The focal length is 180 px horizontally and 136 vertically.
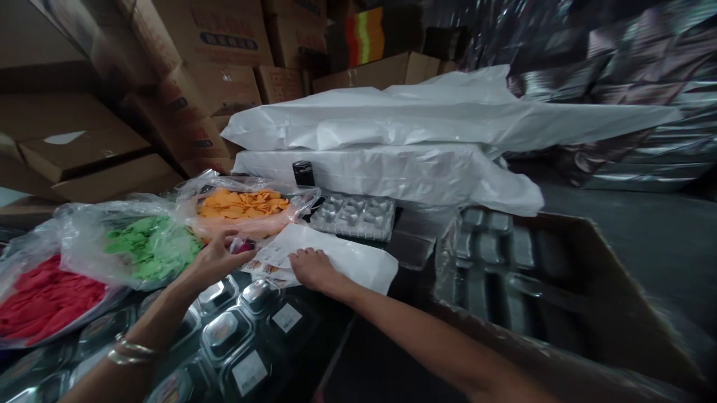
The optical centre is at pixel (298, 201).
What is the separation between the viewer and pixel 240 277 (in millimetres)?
421

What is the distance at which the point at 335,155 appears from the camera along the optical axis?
52.4 centimetres

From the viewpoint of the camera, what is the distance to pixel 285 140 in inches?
23.72

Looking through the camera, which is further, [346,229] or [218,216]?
[218,216]

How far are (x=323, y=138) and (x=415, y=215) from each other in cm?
44.0

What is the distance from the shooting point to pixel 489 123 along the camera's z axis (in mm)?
337

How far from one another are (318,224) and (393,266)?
22.0 centimetres

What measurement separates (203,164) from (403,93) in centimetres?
102.9

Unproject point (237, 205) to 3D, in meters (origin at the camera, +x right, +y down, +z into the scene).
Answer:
(-0.229, 0.019, 0.659)

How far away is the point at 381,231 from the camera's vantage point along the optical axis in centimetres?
43.0

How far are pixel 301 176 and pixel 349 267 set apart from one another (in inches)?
14.93

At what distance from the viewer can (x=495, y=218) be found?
86.4cm

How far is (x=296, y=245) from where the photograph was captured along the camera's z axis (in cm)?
46.7

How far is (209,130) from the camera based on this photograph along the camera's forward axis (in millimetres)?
833

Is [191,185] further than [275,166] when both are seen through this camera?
No

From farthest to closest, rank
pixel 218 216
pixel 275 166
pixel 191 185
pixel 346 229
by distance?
pixel 275 166 > pixel 191 185 > pixel 218 216 > pixel 346 229

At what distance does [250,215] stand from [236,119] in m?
0.53

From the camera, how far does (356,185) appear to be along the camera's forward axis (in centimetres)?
55.9

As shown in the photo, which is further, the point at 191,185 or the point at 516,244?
the point at 516,244

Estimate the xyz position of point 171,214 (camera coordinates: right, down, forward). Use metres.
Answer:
(-0.351, 0.048, 0.482)

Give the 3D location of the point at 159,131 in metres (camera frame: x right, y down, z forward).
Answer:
(-0.809, -0.542, 1.017)

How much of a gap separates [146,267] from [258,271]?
306 millimetres

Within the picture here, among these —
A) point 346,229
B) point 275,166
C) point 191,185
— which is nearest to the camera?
point 346,229
